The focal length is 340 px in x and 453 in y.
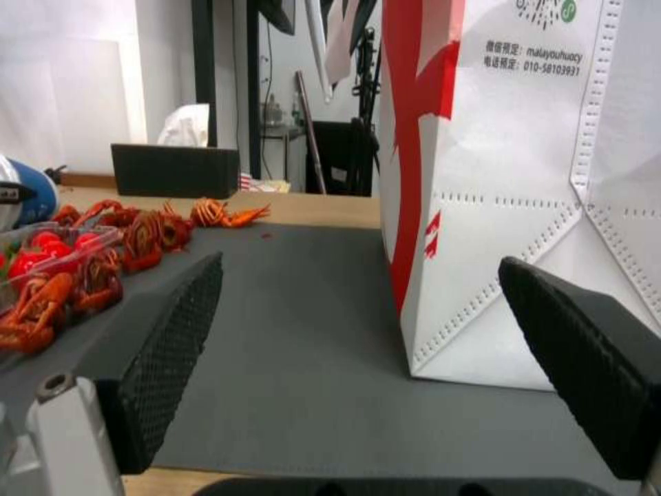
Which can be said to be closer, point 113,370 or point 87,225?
point 113,370

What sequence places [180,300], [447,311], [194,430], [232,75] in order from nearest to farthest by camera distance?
[180,300], [194,430], [447,311], [232,75]

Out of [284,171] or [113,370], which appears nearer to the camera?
[113,370]

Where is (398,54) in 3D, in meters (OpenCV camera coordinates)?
(0.053, -0.118, 0.271)

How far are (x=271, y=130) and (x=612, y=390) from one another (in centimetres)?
189.0

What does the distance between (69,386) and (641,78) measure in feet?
0.891

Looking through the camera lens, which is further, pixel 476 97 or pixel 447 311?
pixel 447 311

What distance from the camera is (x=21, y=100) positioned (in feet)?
2.533

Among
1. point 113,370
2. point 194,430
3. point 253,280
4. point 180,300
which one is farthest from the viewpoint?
point 253,280

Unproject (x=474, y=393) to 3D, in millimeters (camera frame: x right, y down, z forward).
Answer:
(93, 71, 220)

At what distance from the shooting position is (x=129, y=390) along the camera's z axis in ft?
0.228

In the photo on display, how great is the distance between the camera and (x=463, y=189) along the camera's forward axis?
201mm

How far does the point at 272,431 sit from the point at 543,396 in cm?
17.6

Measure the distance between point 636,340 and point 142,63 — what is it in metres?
0.904

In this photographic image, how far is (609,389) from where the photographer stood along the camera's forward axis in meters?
0.076

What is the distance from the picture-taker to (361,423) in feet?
0.642

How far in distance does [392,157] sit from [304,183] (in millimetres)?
2689

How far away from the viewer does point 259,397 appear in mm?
211

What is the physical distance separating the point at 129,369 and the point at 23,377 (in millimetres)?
221

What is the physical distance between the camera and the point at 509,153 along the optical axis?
0.647 feet

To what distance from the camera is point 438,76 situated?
0.195m

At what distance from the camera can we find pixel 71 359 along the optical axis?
23.7 centimetres

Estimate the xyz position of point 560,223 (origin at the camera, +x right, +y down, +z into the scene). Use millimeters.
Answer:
(141, -12, 206)
